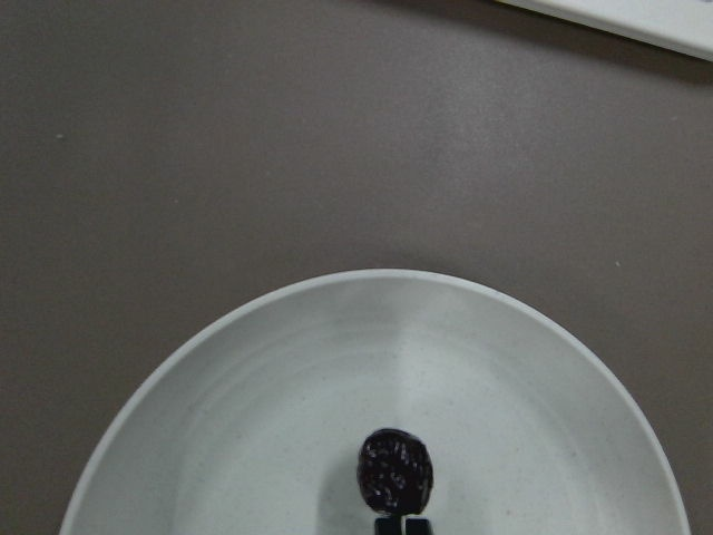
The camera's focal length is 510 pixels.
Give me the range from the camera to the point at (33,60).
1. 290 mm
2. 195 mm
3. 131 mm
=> 2
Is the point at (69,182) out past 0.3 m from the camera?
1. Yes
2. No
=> 2
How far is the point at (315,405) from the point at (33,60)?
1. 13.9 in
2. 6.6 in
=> 2
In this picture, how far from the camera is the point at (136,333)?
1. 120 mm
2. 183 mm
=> 2
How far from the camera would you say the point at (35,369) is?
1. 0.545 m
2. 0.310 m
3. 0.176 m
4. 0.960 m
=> 3
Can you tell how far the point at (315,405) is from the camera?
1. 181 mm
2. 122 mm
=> 1
